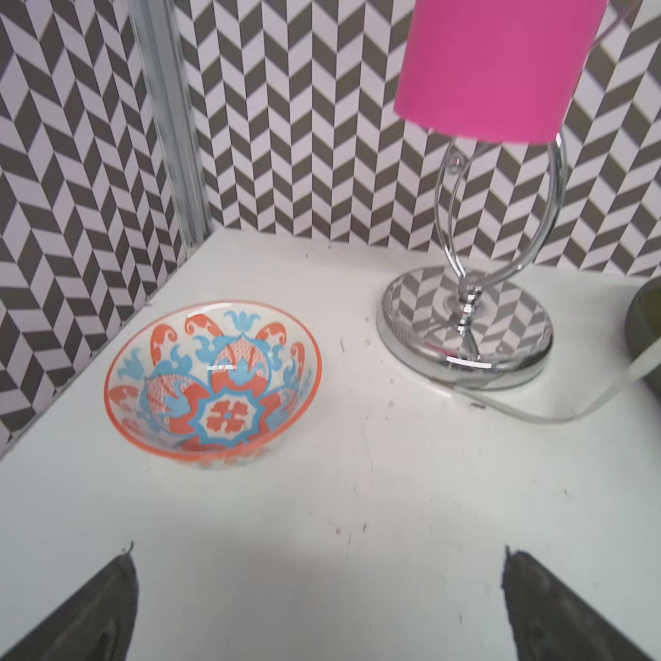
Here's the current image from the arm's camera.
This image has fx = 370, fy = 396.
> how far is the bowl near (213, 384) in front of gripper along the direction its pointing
16.4cm
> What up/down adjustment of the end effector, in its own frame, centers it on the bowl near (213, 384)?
down 5.8cm
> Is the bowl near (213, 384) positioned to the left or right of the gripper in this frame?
left
